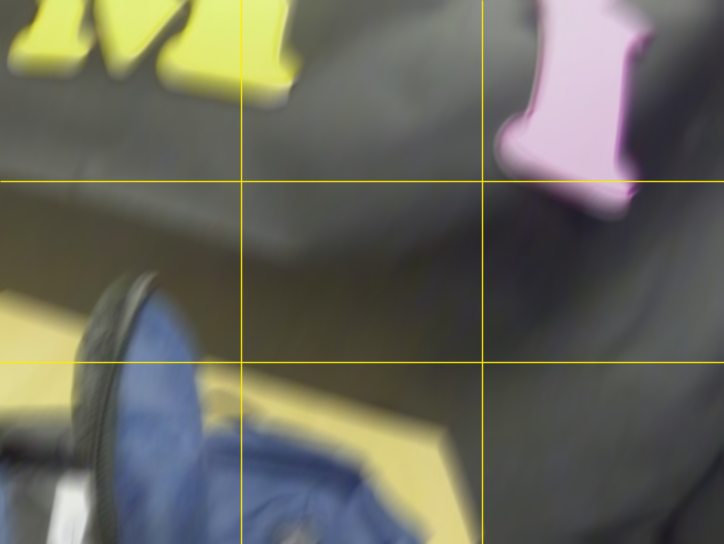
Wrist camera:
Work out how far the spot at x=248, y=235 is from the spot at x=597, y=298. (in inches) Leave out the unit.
15.9
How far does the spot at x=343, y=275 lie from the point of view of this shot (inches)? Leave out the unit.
21.6
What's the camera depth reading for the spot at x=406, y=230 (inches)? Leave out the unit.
21.2
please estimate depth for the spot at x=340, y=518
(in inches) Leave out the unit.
13.9
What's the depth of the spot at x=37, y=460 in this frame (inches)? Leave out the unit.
11.7
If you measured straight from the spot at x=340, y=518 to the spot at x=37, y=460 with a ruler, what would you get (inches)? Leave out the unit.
9.7
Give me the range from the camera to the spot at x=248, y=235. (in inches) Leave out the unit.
21.0
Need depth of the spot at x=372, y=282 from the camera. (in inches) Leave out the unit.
21.8
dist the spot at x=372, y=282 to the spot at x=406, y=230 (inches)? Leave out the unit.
2.9
